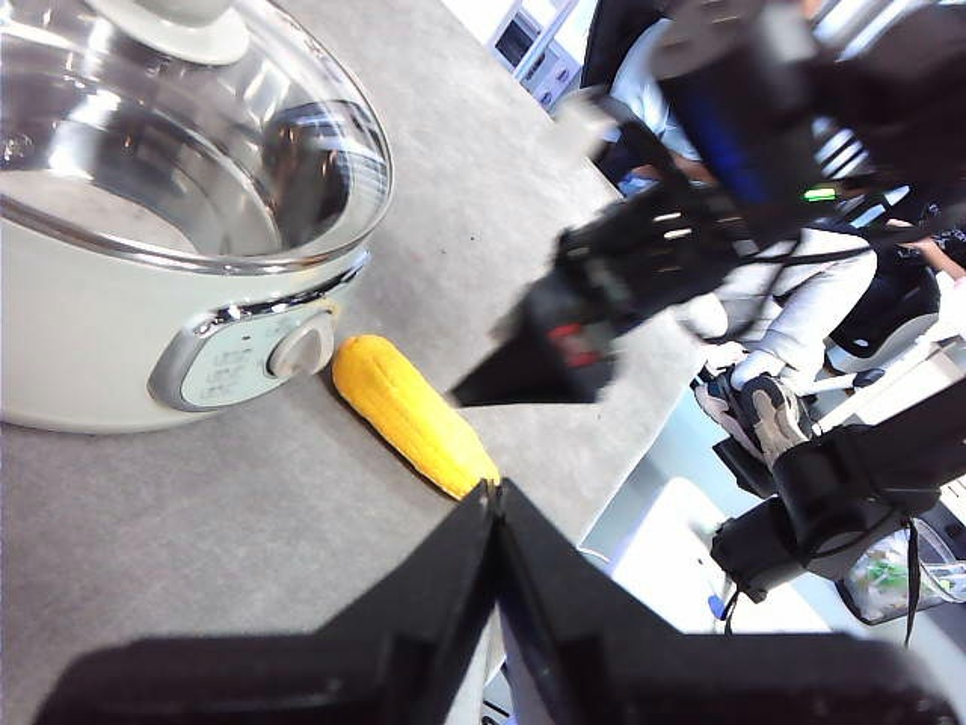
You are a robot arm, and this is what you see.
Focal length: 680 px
- For the lid at (183, 138) to come early in a sideways sweep across the picture, which side should the sweep start on, right or left?
- left
- If the gripper drifted off the lid at (183, 138) and ended up over the corn at (409, 414), which way did it drift, right or left?
- right
- Tearing strips off a print of this image starting at its top, which of the corn at (409, 414) or the lid at (183, 138) is torn away first?
- the lid
